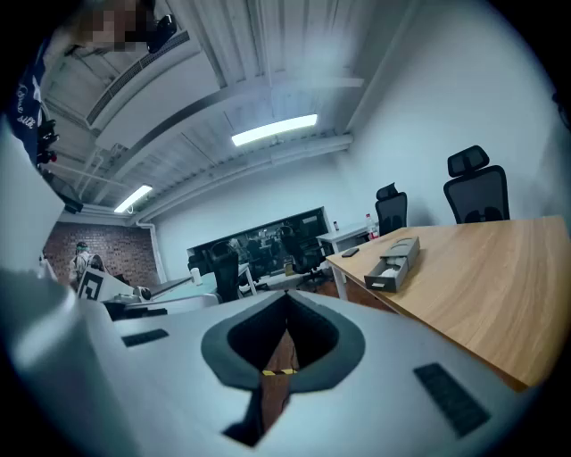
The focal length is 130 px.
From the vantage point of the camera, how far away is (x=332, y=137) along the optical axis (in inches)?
89.28

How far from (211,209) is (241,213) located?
29.62 inches

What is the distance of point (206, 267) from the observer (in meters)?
2.841

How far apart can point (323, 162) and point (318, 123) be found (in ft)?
2.824

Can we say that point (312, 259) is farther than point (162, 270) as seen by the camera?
No

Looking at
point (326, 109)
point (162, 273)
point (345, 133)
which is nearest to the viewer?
point (326, 109)

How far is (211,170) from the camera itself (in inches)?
96.05

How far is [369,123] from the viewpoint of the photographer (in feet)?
5.388

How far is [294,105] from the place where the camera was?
1786mm

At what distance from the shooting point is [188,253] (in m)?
2.977

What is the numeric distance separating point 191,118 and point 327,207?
283.5cm

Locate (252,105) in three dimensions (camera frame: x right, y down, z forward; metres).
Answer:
(-0.503, -1.797, 1.588)

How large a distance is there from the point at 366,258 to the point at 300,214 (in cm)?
231.5

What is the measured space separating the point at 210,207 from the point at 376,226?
134.53 inches

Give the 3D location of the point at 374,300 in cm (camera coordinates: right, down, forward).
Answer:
(99.1, 82.7, 125.6)

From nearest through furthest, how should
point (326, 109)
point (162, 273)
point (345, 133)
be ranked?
point (326, 109) → point (345, 133) → point (162, 273)

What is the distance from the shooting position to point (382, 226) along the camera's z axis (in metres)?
1.592

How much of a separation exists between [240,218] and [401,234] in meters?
2.841

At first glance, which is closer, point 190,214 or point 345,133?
point 345,133

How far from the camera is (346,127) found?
2.082 m

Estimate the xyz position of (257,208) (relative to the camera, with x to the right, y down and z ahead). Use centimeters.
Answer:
(-63.1, -40.4, 294.5)

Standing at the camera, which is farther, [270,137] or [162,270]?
[162,270]

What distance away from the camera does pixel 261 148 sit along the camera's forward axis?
272.7 cm
